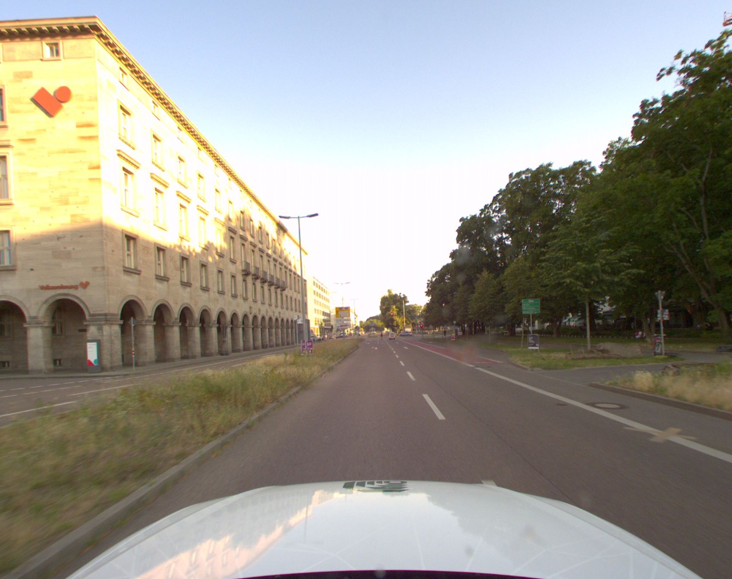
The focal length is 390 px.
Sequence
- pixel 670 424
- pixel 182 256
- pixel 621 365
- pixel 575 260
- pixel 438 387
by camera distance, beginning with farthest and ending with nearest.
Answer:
pixel 182 256 > pixel 575 260 > pixel 621 365 > pixel 438 387 > pixel 670 424

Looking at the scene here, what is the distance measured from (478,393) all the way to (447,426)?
379cm

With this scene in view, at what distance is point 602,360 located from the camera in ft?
53.6

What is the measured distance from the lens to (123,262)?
82.8 ft

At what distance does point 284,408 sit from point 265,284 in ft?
164

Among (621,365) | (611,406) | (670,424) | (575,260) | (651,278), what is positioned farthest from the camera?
(651,278)

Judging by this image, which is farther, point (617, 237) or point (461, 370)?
point (617, 237)

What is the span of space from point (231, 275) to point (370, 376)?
3332cm

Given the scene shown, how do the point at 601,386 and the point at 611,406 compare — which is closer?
the point at 611,406

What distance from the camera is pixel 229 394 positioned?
675 cm

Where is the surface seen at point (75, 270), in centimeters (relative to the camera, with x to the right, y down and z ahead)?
(-1709, -102, 2341)

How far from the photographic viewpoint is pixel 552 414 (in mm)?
7086

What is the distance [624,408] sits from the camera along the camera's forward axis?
24.4 ft

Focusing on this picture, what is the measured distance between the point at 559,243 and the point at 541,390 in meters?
13.3

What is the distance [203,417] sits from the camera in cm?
618

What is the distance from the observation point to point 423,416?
23.4ft

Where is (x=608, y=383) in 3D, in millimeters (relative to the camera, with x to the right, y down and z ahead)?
(6436, 2475, 10102)

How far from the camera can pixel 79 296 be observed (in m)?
23.2

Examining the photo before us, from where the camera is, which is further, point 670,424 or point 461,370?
point 461,370

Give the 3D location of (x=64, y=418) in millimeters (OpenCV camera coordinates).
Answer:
(-5501, 2329, 6969)

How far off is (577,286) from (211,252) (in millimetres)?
32339

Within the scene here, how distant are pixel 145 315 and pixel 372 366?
17.6 meters

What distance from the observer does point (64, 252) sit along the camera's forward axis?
2355 cm
